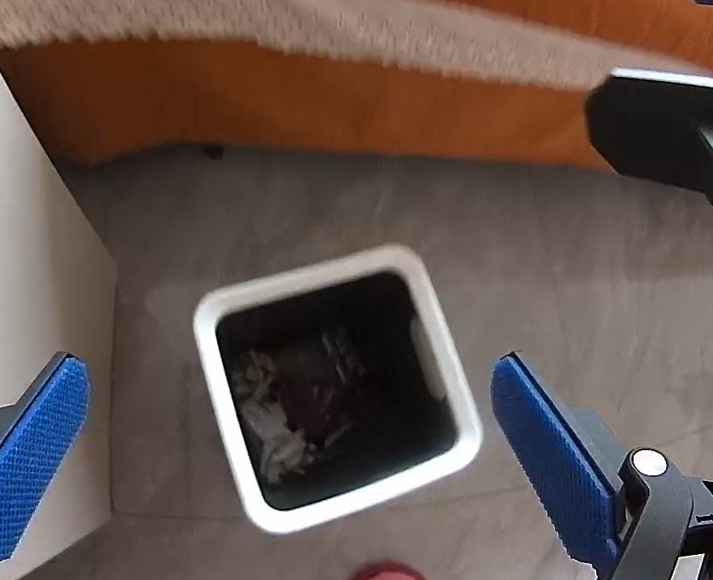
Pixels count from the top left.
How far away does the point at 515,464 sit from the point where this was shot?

In camera coordinates, the point at 515,464 has a depth of 0.722 meters.

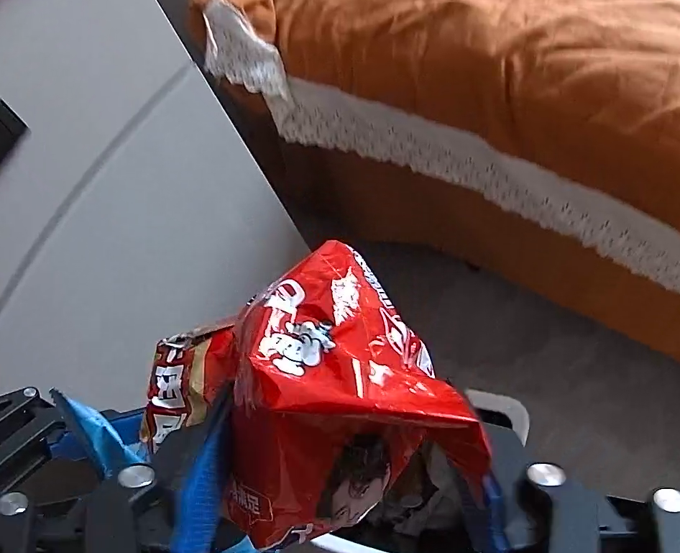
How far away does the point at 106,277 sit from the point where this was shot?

In camera coordinates, the point at 106,277 has a depth of 0.313 meters.

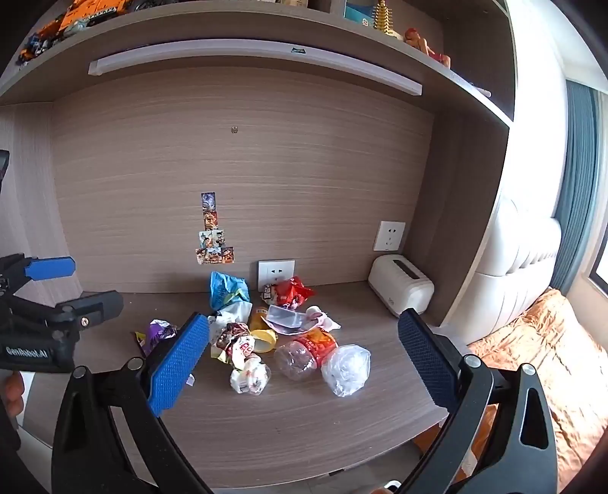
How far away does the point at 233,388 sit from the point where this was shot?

In camera coordinates, the point at 233,388 has a depth of 0.318 meters.

